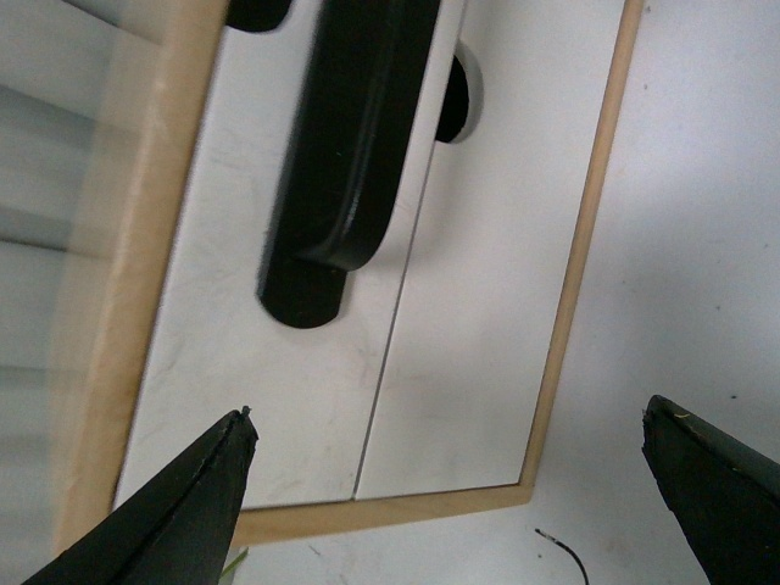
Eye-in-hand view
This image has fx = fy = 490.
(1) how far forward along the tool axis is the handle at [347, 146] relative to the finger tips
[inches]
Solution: approx. 2 inches
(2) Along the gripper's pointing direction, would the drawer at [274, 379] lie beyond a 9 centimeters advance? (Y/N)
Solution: N
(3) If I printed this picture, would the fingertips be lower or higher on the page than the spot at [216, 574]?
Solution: higher
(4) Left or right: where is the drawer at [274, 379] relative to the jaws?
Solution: left
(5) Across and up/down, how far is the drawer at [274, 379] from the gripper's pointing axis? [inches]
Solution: left by 2 inches, down by 1 inch
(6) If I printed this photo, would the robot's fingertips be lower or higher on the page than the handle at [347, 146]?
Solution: lower
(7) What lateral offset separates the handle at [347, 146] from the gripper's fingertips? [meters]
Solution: left by 0.02 meters
